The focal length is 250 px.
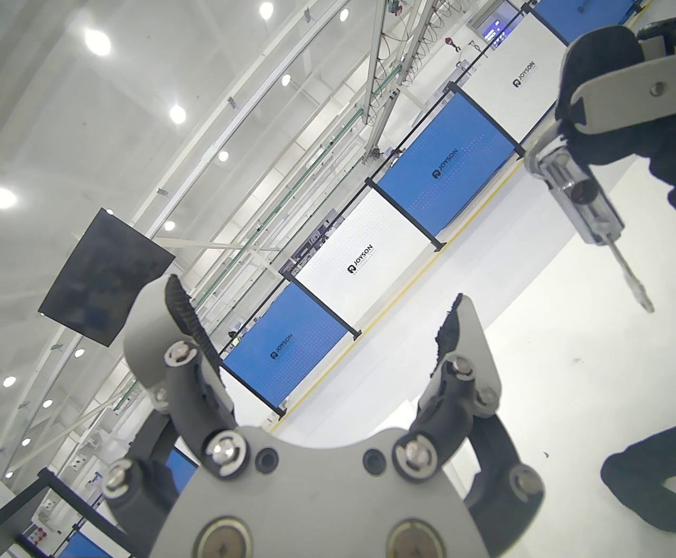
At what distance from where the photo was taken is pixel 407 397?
156.4 centimetres

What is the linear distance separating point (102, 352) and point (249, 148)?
166.41 inches

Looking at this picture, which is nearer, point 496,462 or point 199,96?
point 496,462

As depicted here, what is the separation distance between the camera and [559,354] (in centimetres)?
32.6

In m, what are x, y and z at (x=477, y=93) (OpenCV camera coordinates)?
(1.736, -2.127, 2.687)

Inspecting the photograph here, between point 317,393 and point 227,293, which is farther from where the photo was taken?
point 227,293

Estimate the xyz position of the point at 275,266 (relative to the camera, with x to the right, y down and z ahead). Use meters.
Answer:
(-0.911, -0.321, 4.840)

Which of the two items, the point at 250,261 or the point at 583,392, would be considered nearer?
the point at 583,392

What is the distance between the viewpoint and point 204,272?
4945 mm

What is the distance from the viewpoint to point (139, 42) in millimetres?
2199

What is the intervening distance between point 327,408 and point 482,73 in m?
3.948

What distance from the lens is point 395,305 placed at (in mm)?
2833

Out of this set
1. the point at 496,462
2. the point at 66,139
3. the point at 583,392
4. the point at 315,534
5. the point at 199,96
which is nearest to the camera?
the point at 315,534

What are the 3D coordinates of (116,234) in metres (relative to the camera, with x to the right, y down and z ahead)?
(-2.210, -0.525, 2.607)

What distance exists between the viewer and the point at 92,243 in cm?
248.6

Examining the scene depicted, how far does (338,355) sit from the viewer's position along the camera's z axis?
312.9 centimetres

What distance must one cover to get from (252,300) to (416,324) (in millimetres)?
3298

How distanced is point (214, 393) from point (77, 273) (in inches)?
134.87

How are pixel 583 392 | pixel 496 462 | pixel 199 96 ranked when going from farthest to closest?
pixel 199 96, pixel 583 392, pixel 496 462

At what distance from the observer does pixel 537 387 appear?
319mm

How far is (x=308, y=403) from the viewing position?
277.8 centimetres

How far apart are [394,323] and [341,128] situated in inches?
173.83

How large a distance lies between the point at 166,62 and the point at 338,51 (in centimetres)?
316.3
